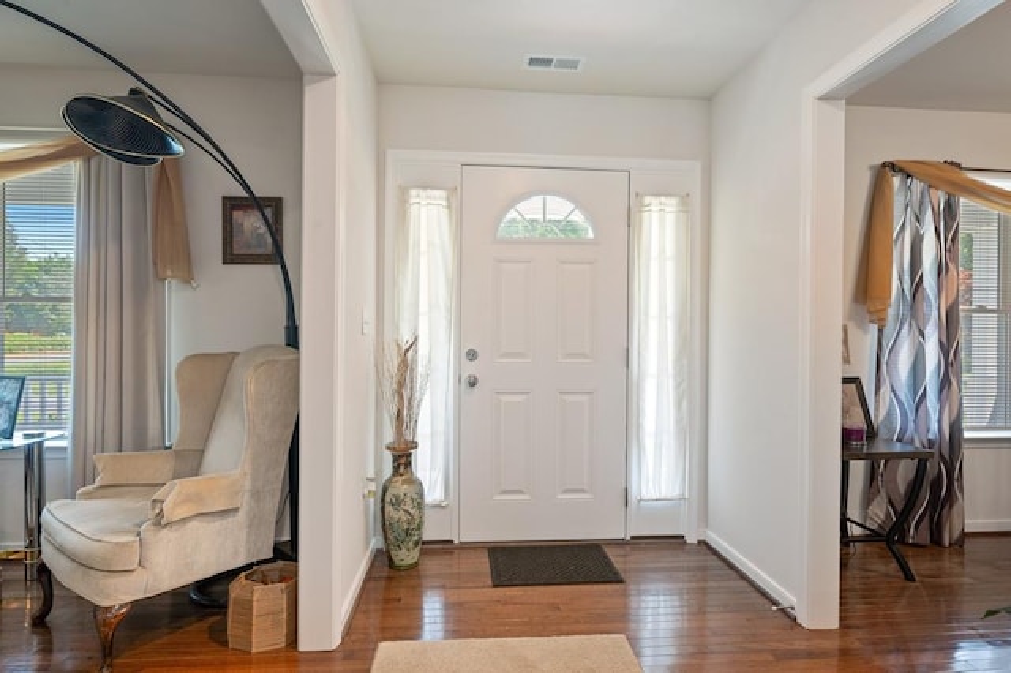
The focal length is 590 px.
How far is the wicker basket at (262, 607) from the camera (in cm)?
219.9
